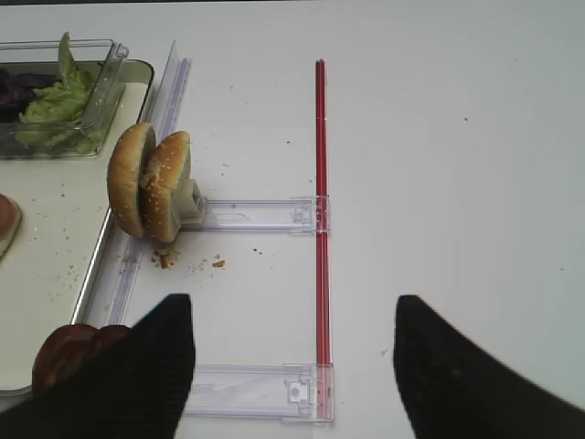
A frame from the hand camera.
the tray at <49, 264> horizontal side vs hand: left
camera range to the tray at <49, 264> (millimeters): 386
